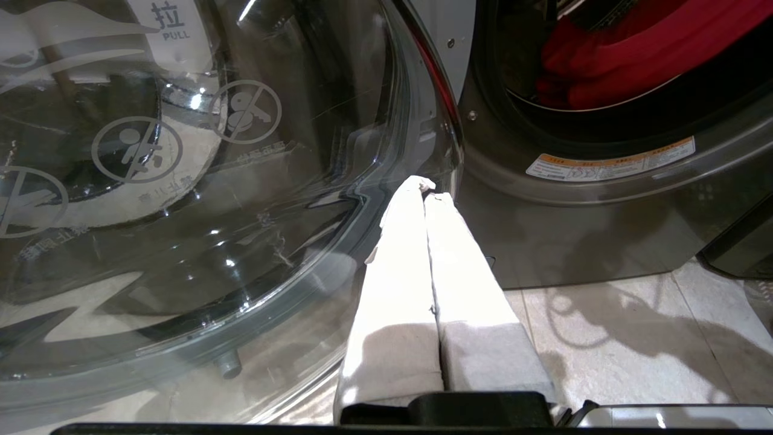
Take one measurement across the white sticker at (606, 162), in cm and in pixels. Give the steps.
True size ~ 24.0 cm
Opposite edges: (526, 172), (693, 153)
Size in the image = sqrt((693 - 526)**2 + (172 - 153)**2) = 168 px
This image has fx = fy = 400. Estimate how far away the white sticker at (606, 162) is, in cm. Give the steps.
Distance = focal length * true size / size in the image = 400 * 24.0 / 168 = 57.1 cm
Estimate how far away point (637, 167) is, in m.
0.570
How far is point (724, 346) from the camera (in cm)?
73.2
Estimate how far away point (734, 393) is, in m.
0.686
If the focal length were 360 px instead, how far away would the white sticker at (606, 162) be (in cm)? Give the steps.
Distance = focal length * true size / size in the image = 360 * 24.0 / 168 = 51.4 cm
